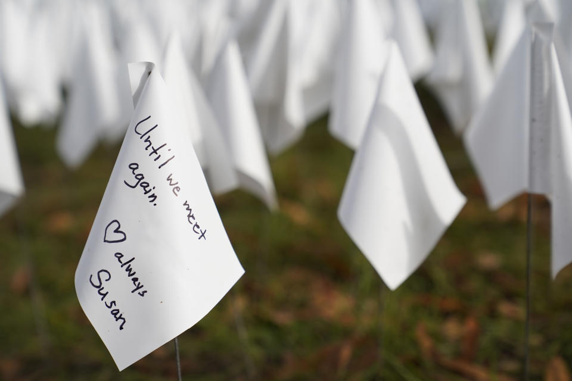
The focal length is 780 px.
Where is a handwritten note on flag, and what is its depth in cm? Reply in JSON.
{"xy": [154, 235], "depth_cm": 37.2}
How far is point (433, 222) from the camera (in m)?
0.444
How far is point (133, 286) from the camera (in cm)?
37.4
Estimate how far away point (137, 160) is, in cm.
37.3
